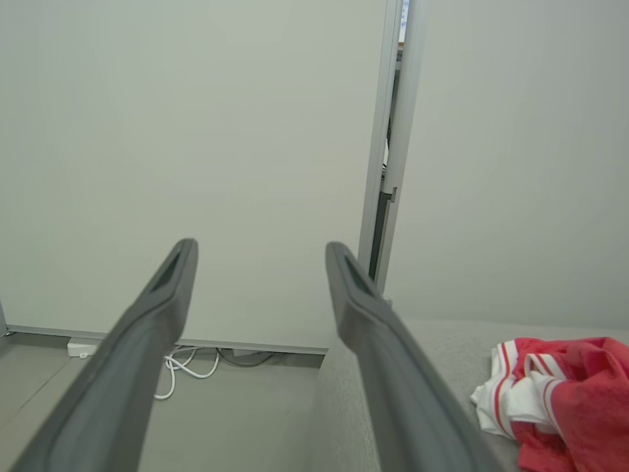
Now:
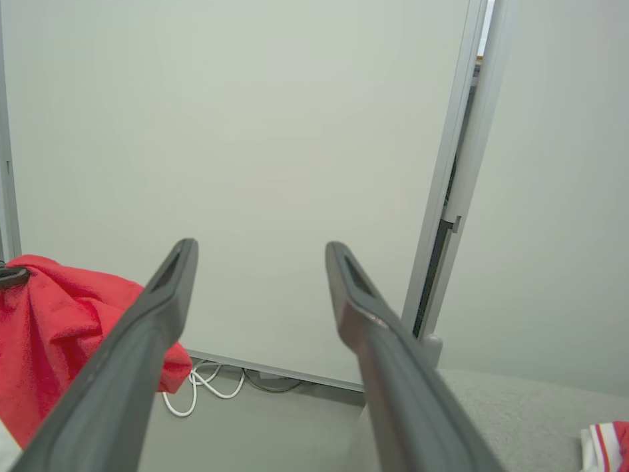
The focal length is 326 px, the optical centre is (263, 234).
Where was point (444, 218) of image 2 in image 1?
[383, 190]
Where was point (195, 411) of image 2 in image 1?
[174, 393]
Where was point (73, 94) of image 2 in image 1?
[20, 99]
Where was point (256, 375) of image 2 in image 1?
[230, 353]
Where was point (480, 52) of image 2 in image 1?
[401, 38]
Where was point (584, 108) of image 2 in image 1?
[492, 83]
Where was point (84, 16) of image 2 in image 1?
[23, 20]
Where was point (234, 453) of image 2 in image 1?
[215, 424]
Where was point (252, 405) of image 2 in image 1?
[229, 380]
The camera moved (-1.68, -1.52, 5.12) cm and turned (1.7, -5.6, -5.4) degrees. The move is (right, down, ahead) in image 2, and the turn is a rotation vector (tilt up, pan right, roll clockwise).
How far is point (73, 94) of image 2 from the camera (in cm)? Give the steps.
Same point in image 1: (20, 99)
Lens distortion: small
Corrected for the turn = (20, 99) rotated by (-1.7, 5.6, 5.4) degrees = (81, 99)
Shift in x = 81 - 73 = 8 px, too small to triangulate
Depth by eye ≈ 71.2 cm
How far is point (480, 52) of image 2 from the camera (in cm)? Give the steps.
Same point in image 1: (401, 38)
Lens distortion: too large to triangulate
Depth by eye ≈ 54.9 cm
